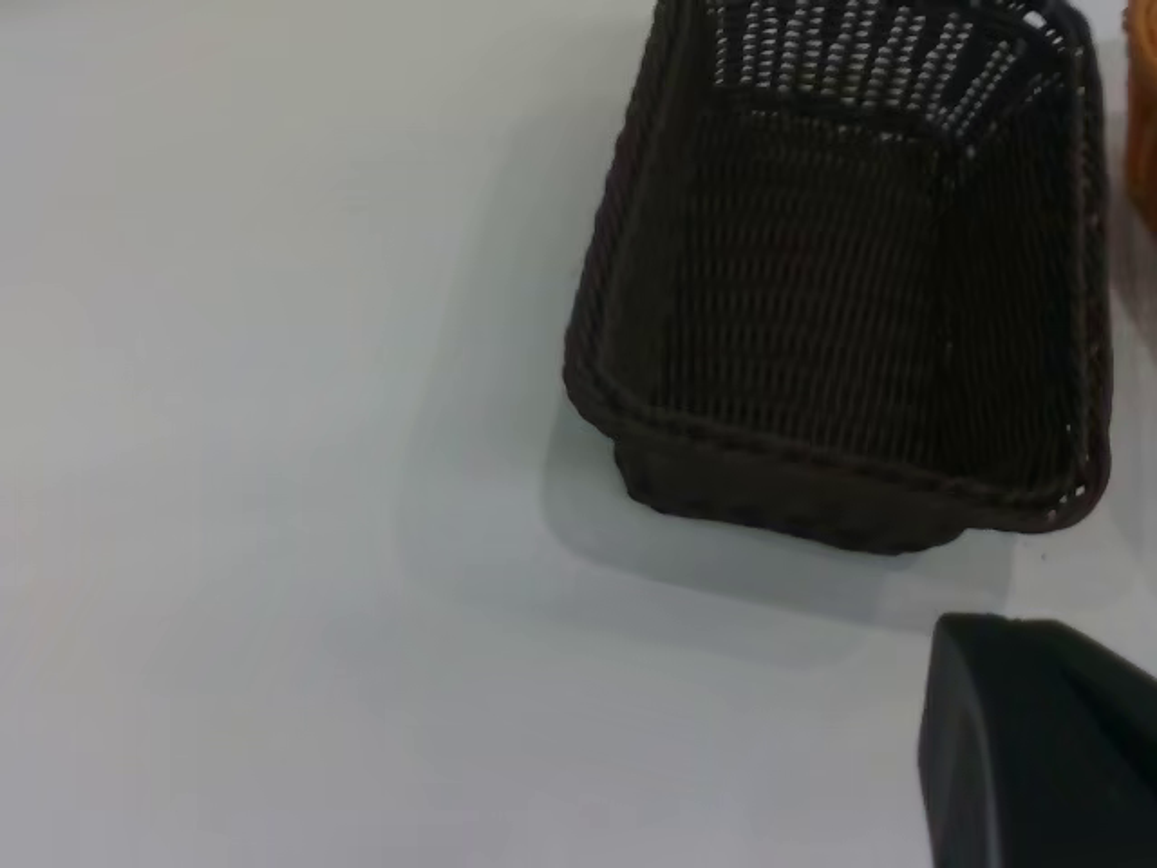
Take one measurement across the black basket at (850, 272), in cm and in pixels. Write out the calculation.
Physical size ≈ 22.2 cm
Edges: (581, 276), (1107, 276)
Size in pixels = 1107 - 581 = 526 px
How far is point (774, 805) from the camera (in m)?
0.443
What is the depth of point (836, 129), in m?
0.619
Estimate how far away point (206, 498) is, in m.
0.509
